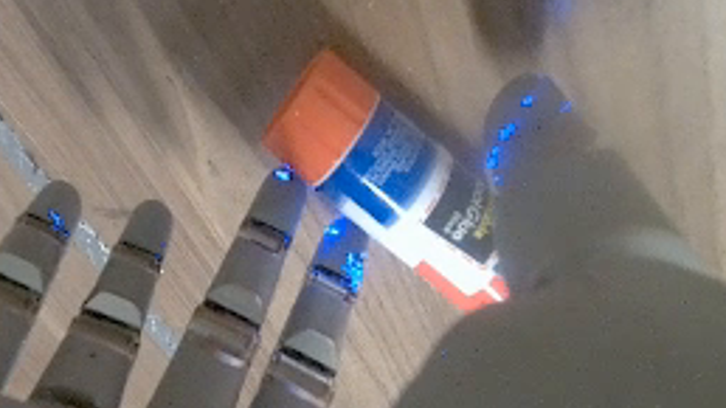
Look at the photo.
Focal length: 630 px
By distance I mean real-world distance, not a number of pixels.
Straight-line distance, the spot at pixel (181, 212) to the spot at pixel (592, 105): 13.4 centimeters.
The distance between the lens and the spot at pixel (181, 212) is 22.4 centimeters.
From where the picture was taken, the spot at pixel (575, 91) is about 15.4 centimeters away.
From the viewpoint of this photo, the spot at pixel (372, 94) is 15.5 centimeters away.
The distance from the camera to the spot at pixel (592, 105) is 15.6 centimeters.
Seen from the camera, of the spot at pixel (181, 102) and the spot at pixel (538, 21) the further one is the spot at pixel (181, 102).
